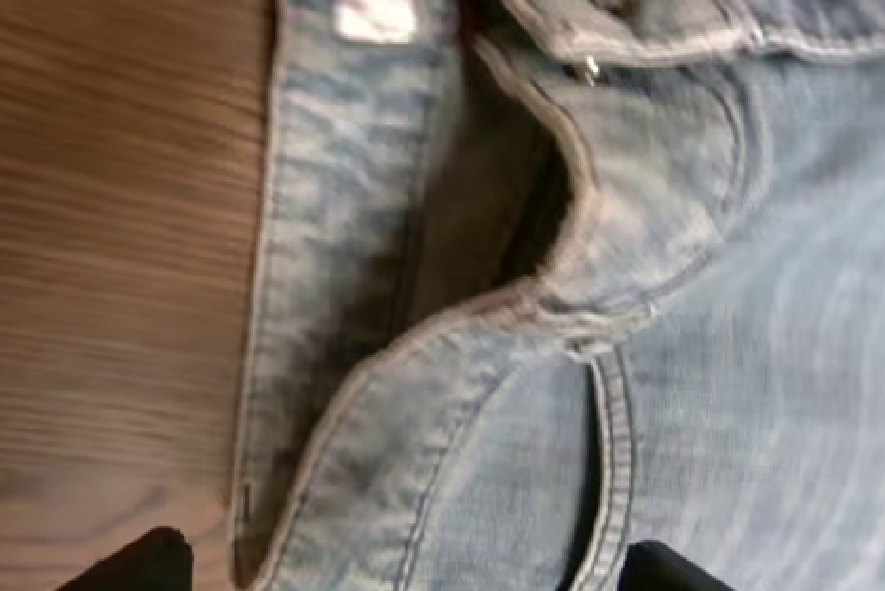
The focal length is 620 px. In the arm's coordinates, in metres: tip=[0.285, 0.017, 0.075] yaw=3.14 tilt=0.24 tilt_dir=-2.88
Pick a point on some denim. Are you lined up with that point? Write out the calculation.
Denim: at (546, 196)
Going straight down, the gripper lands at: (336, 347)
Gap right in the image ≈ 0.058 m
Gap up in the image ≈ 0.040 m
Image right, in the arm's axes = (cos(yaw), sin(yaw)) = (cos(3.14), sin(3.14)) = (-1.000, 0.002)
Image up, in the arm's axes = (-sin(yaw), cos(yaw)) = (-0.002, -1.000)
Move = gap right × image right + gap up × image up = 0.058 × (-1.000, 0.002) + 0.040 × (-0.002, -1.000) = (-0.058, -0.040) m
Target = tip + move = (0.285, 0.017) + (-0.058, -0.040) = (0.227, -0.023) m
Distance to move = √((-0.058)² + (-0.040)²) = 0.070 m
Lined up (within 0.02 m)? 0.070 ≥ 0.02, so no
